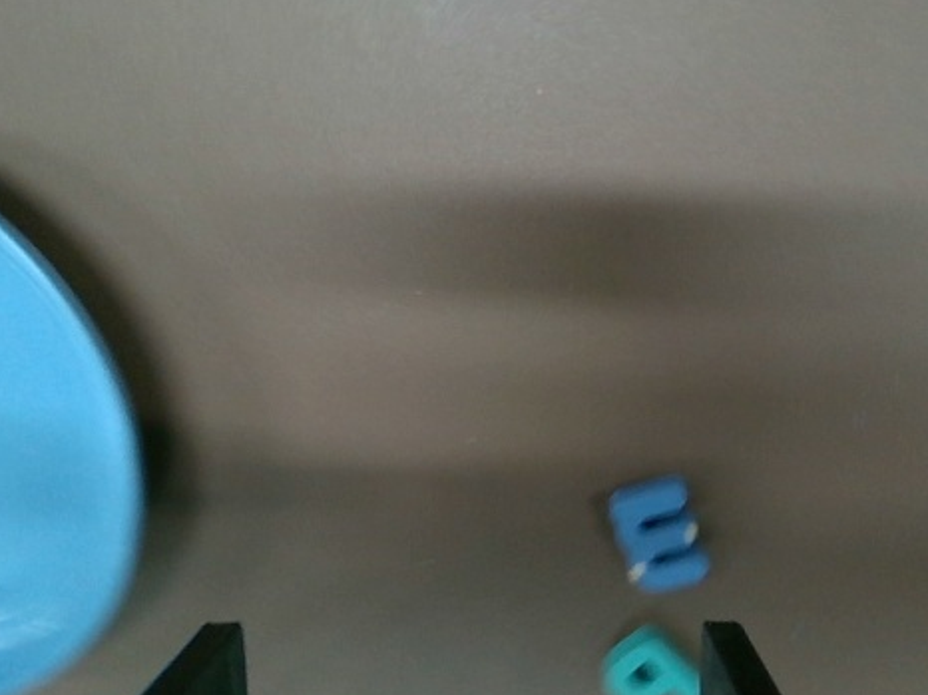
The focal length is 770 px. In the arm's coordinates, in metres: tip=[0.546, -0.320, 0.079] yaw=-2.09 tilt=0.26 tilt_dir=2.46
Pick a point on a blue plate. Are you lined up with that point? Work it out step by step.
Blue plate: pixel (10, 468)
Going straight down, the gripper lands at: (502, 449)
Offset right in the image ≈ -0.159 m
Offset up in the image ≈ -0.003 m
Image right, in the arm's axes = (cos(yaw), sin(yaw)) = (cos(-2.09), sin(-2.09)) = (-0.496, -0.868)
Image up, in the arm's axes = (-sin(yaw), cos(yaw)) = (0.868, -0.496)
Move = offset right × image right + offset up × image up = -0.159 × (-0.496, -0.868) + (-0.003) × (0.868, -0.496) = (0.076, 0.139) m
Target = tip + move = (0.546, -0.320) + (0.076, 0.139) = (0.622, -0.181) m
Distance to move = √(0.076² + 0.139²) = 0.158 m
Lined up (within 0.02 m)? 0.158 ≥ 0.02, so no
